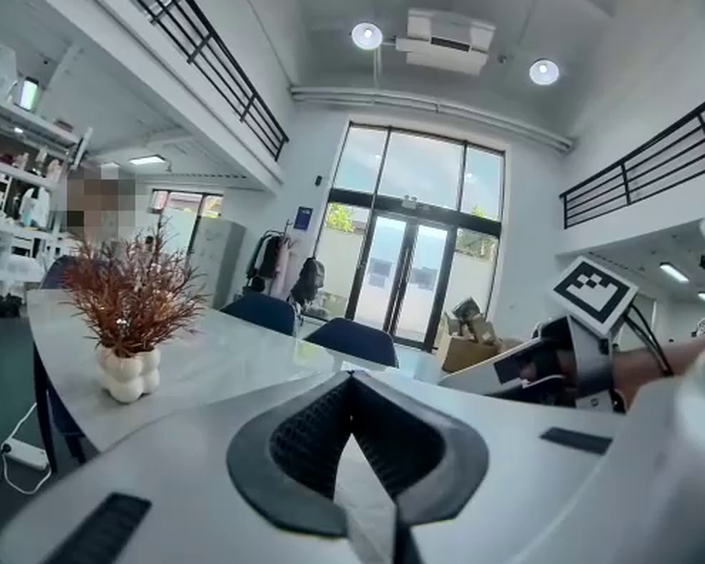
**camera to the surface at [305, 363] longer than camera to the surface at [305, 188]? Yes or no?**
no

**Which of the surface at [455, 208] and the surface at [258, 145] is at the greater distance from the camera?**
the surface at [455, 208]

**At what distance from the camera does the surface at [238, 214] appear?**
420 centimetres

